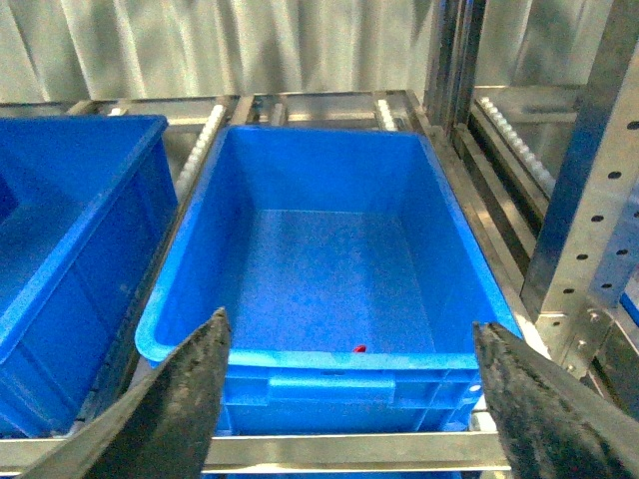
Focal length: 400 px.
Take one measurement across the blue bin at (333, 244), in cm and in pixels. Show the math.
Physical size ≈ 33.9 cm
Edges: (159, 280), (493, 280)
Size in the image = 493 - 159 = 334 px
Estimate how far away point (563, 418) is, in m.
0.070
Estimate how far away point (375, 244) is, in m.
0.711
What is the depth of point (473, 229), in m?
0.728
